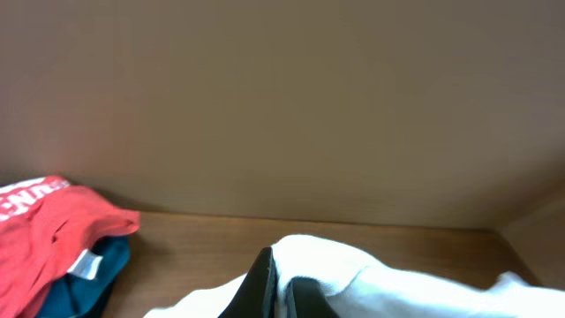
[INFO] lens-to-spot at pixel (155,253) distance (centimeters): 57.8
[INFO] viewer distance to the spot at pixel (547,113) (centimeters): 58.2
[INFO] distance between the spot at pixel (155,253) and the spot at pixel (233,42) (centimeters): 44.1
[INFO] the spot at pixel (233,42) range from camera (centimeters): 39.3
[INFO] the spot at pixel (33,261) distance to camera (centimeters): 39.4
